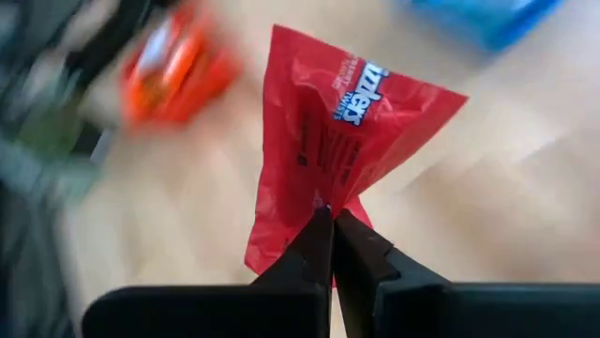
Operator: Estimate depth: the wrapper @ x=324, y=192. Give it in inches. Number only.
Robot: 4.6
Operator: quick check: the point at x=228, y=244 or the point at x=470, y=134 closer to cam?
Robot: point at x=470, y=134
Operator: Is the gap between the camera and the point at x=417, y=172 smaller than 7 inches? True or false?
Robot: False
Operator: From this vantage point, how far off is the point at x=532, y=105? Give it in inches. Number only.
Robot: 10.0
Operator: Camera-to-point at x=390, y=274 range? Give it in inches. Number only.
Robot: 2.4
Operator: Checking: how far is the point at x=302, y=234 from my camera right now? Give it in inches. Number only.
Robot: 3.3
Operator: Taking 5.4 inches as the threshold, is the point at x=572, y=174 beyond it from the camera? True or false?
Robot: True
